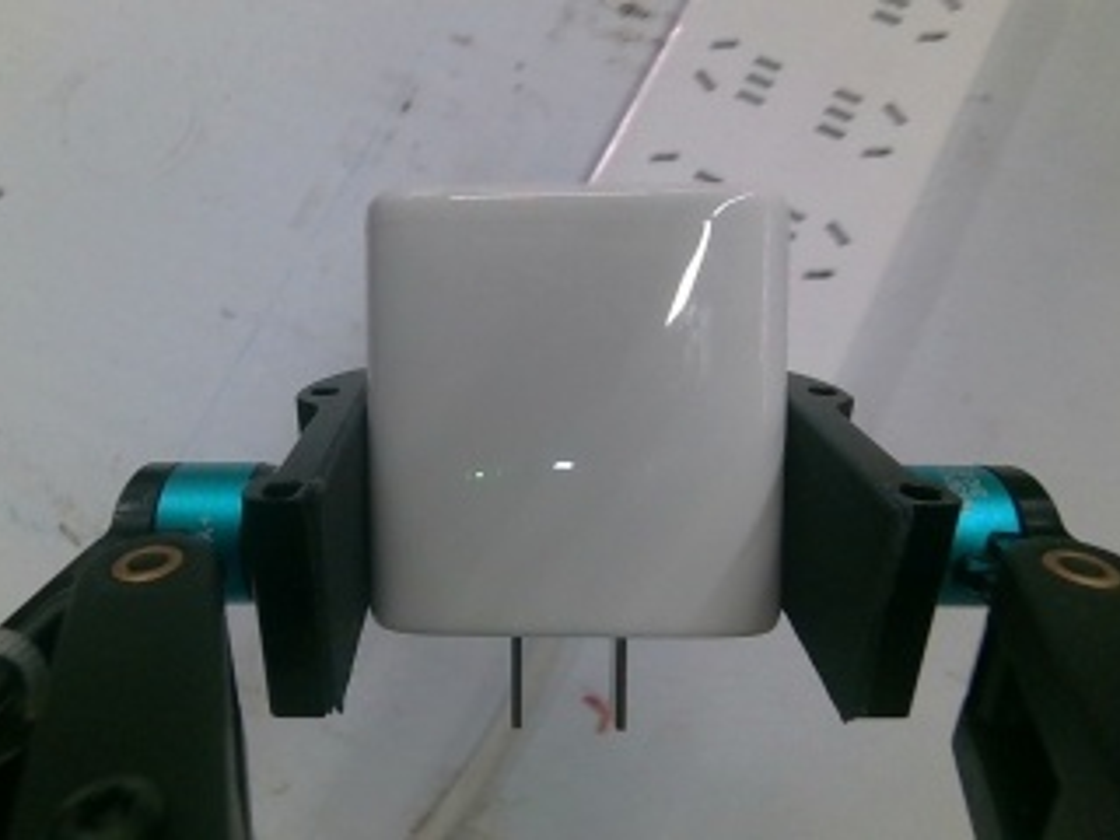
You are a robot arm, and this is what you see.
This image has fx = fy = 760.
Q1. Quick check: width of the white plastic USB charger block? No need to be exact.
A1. 5 cm

